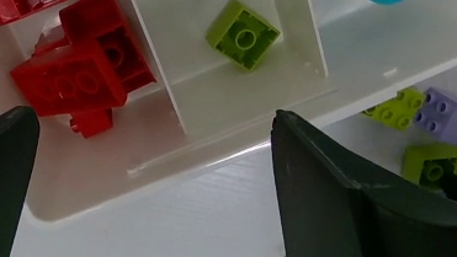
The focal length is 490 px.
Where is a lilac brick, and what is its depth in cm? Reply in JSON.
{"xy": [444, 117], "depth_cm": 34.8}
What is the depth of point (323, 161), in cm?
9.8
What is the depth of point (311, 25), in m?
0.26
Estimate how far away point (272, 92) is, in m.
0.28
